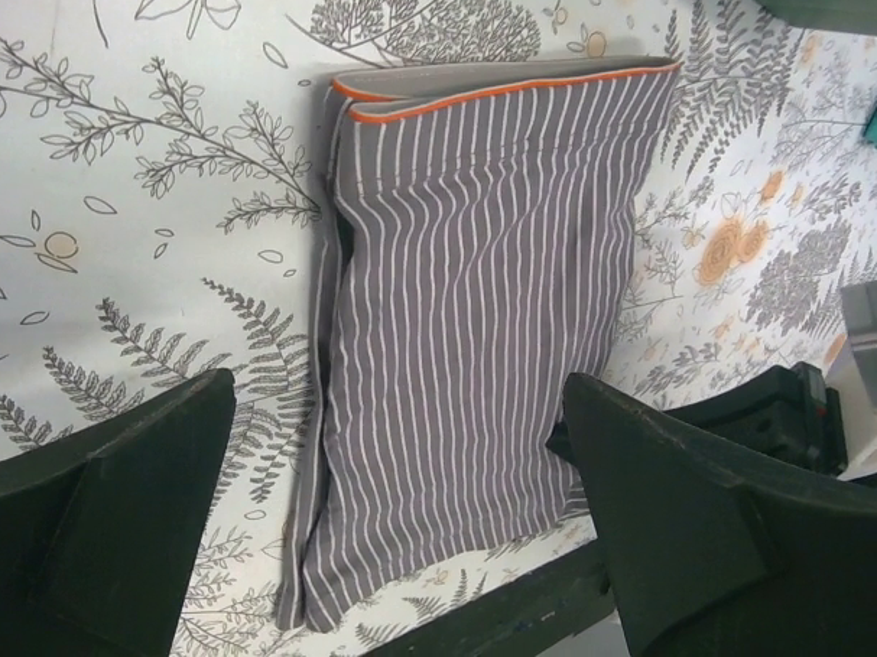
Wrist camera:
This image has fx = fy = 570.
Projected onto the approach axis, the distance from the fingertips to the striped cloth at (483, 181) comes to 3in.
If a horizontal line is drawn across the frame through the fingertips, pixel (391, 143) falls above it.
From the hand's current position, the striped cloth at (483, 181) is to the right.
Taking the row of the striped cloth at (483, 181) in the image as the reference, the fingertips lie below it.
